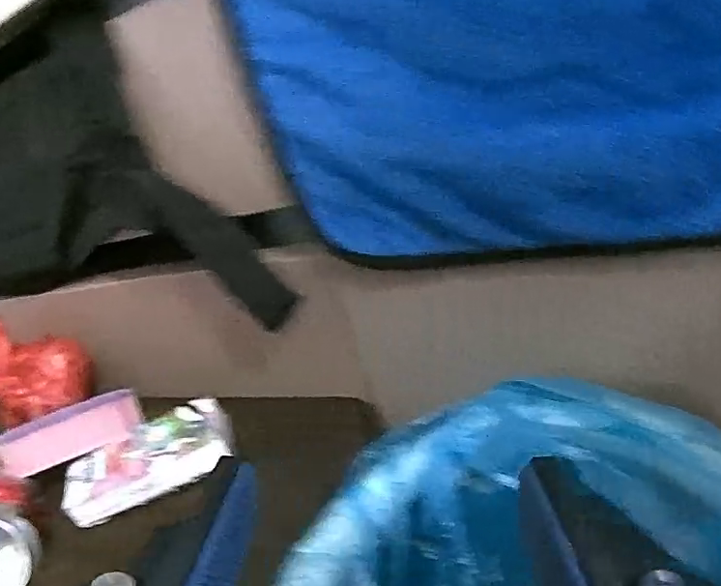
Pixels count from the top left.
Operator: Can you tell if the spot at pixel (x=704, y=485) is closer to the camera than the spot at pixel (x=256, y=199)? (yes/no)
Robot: yes
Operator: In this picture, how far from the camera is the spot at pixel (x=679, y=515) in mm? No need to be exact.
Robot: 231mm
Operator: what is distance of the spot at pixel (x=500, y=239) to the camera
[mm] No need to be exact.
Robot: 266mm
